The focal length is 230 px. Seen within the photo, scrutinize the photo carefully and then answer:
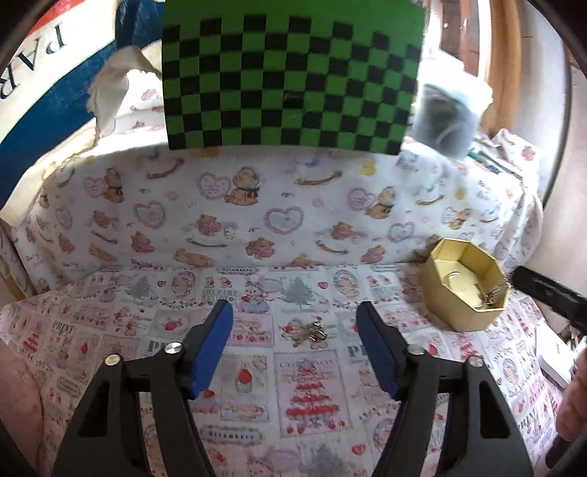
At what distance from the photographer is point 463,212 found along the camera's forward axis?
0.23 m

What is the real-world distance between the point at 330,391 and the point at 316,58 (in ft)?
0.76

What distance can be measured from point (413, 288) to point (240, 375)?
0.685 feet

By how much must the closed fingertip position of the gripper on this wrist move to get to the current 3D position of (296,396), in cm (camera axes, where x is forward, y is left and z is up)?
(1.3, -0.4, -8.1)

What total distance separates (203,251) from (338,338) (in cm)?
15.9

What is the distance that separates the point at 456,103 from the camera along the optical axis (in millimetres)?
151

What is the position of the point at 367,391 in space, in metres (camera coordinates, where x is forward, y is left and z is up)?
(0.148, -0.062, -0.119)

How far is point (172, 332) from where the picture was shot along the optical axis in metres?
0.17

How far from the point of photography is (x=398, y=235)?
23.6cm

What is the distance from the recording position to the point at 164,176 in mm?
163

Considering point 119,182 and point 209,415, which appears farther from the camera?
point 119,182

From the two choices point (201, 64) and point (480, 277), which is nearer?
point (201, 64)

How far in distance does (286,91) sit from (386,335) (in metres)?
0.14

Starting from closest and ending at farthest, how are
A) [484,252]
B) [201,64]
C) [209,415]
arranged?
[201,64]
[209,415]
[484,252]

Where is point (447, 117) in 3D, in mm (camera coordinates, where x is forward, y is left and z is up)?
(168, -165, 135)

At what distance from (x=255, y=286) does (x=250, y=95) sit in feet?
0.57

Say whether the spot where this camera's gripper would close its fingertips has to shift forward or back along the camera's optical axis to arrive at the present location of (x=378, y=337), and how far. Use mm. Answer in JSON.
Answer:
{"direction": "back", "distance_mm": 49}

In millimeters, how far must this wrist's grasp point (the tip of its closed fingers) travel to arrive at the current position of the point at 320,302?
93

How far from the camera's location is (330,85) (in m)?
0.12

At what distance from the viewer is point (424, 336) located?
0.18 metres

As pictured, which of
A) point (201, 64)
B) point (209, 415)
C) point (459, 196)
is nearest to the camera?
point (201, 64)

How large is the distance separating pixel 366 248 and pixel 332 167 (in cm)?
11.0

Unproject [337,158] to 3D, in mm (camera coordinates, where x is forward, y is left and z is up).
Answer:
(173, -38, 71)

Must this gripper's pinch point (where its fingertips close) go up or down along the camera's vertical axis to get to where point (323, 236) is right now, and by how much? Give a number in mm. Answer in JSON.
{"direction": "up", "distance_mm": 44}

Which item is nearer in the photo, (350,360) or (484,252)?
(350,360)

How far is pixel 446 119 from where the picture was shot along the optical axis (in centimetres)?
17.0

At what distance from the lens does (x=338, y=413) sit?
134 mm
